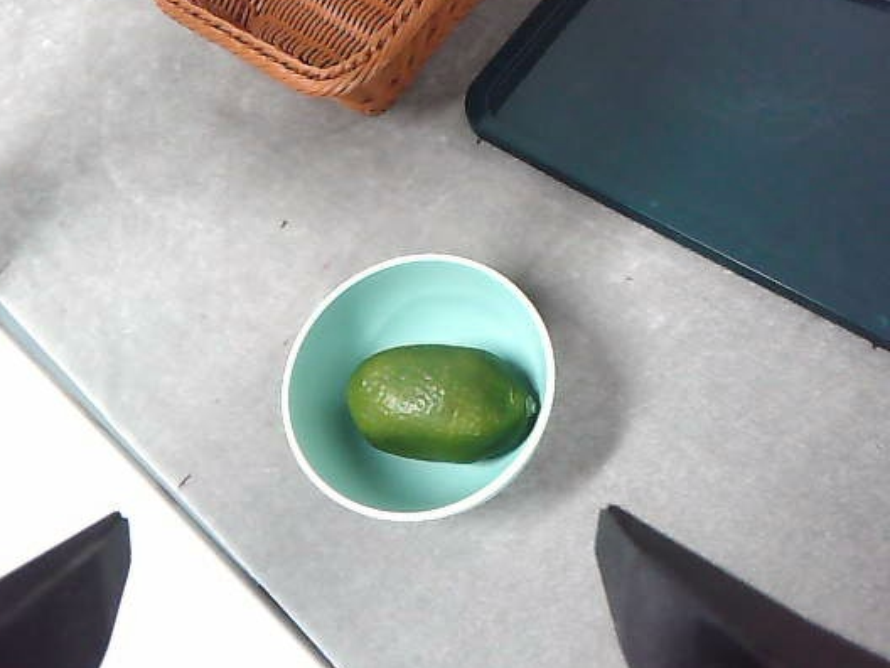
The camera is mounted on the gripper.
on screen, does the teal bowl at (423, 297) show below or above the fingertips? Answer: The teal bowl at (423, 297) appears above the fingertips in the photo.
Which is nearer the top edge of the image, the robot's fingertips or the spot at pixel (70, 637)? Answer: The robot's fingertips are nearer the top of the image than the spot at pixel (70, 637).
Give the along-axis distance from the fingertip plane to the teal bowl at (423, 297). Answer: In the pointing direction, the distance still to close between the jaws and the teal bowl at (423, 297) is 24.0 centimeters.
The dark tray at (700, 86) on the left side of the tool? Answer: no
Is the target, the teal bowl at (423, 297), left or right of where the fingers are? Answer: Relative to my fingers, the teal bowl at (423, 297) is on my right.
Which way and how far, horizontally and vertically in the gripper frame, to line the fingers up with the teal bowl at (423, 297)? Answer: Aligning the claw with the teal bowl at (423, 297) in the tool frame takes 2.8 centimeters to the right and 3.5 centimeters down.
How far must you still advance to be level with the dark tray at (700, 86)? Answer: Along where the gripper points, the separation between its tips and the dark tray at (700, 86) is 30.0 centimeters.
